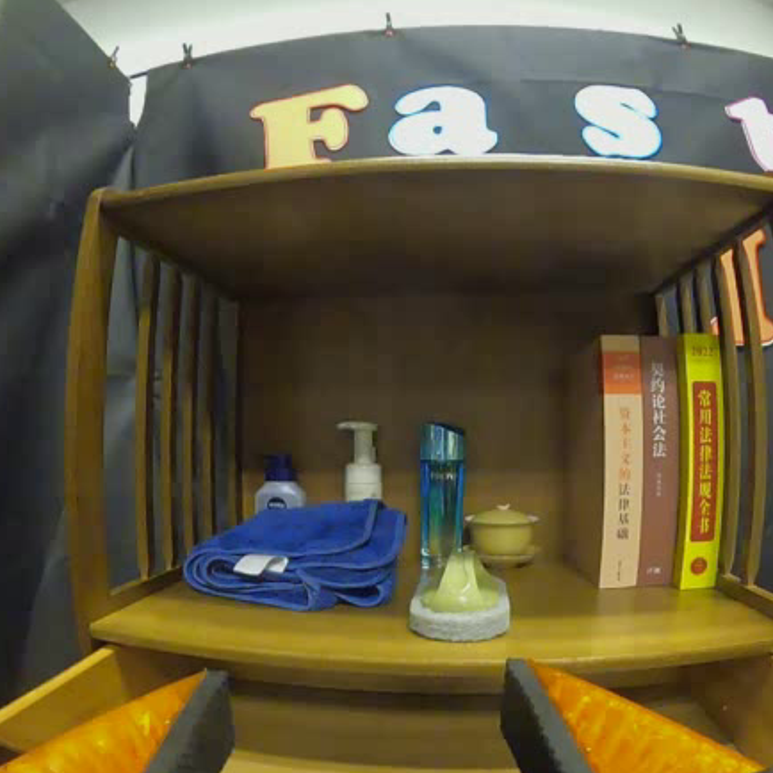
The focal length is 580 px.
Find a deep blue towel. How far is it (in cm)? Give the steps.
Position in the image: (337, 538)
Endpoints: (183, 564), (400, 551)
Apparent size = √((400 − 183)² + (564 − 551)²) = 217 px
Real size ≈ 21.0 cm
Distance = focal length × real size / apparent size = 580 × 21.0 / 217 = 56.1 cm
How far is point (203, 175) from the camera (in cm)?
129.1
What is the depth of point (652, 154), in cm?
116.5
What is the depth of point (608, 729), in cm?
10.4
